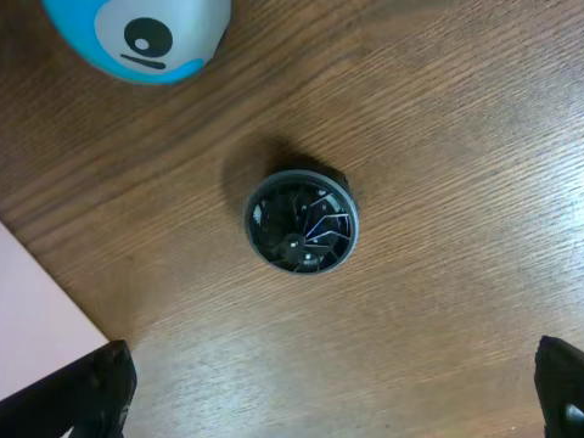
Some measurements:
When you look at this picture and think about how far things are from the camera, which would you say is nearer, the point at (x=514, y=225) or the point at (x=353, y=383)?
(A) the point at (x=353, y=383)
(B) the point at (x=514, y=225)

B

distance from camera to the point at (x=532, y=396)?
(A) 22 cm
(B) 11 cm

A

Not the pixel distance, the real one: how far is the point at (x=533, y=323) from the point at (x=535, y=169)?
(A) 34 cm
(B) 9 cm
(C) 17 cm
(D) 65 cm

B

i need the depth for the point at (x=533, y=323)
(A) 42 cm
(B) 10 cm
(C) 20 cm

C

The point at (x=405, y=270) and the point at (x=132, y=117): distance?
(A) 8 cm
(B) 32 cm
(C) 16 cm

C

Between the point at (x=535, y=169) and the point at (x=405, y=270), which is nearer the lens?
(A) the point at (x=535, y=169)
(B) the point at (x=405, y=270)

A

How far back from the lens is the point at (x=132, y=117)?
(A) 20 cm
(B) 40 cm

A

